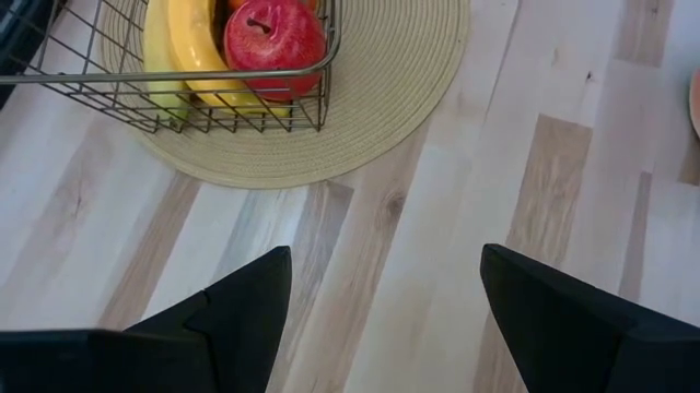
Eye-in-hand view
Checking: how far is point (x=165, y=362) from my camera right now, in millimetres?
~48mm

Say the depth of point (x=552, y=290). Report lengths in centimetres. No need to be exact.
~7cm

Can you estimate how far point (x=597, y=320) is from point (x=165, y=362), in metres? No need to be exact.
~0.07m

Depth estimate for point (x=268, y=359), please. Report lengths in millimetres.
~87mm

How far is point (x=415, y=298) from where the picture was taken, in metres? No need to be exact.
~0.28m

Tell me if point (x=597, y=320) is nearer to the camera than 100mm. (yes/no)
yes

